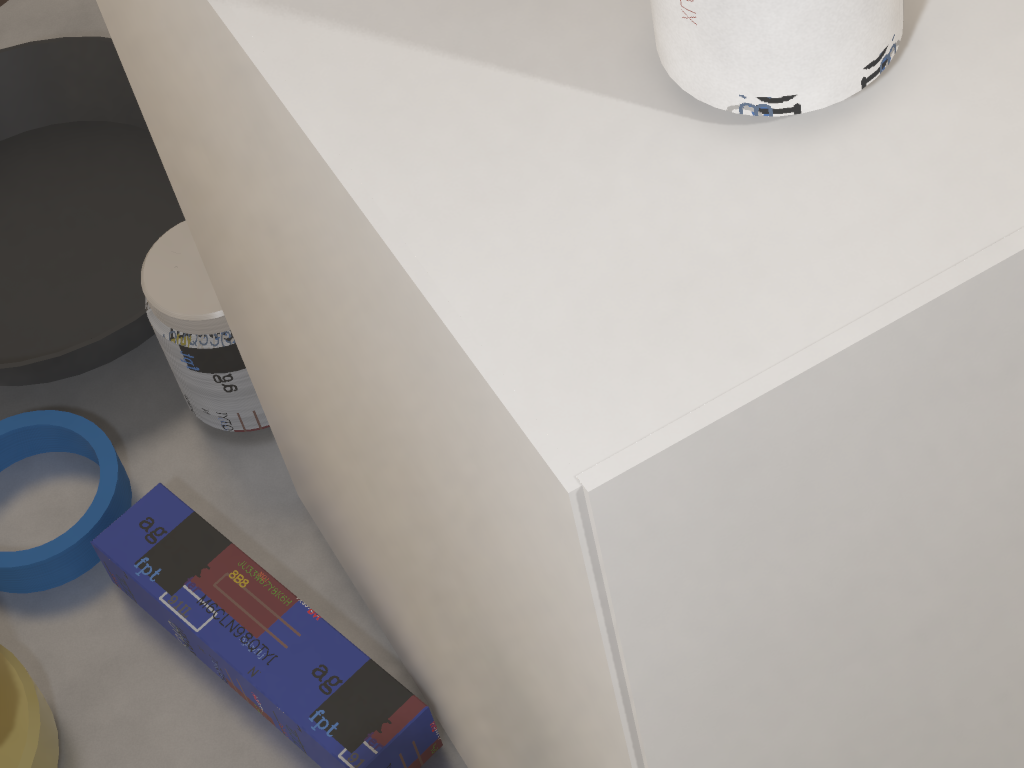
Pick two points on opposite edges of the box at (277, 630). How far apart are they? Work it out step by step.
Real size: about 5.2 cm
Opposite edges: (231, 686), (302, 601)
Apparent size = sqrt((302 - 231)^2 + (686 - 601)^2) = 111 px
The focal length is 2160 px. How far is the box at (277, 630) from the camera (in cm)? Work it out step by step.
Distance from the camera = focal length * real size / apparent size = 2160 * 5.2 / 111 = 101.2 cm
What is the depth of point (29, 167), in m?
1.237
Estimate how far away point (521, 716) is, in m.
0.714
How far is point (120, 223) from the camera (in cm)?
119.9
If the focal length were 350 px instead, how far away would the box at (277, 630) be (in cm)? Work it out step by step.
Distance from the camera = focal length * real size / apparent size = 350 * 5.2 / 111 = 16.4 cm
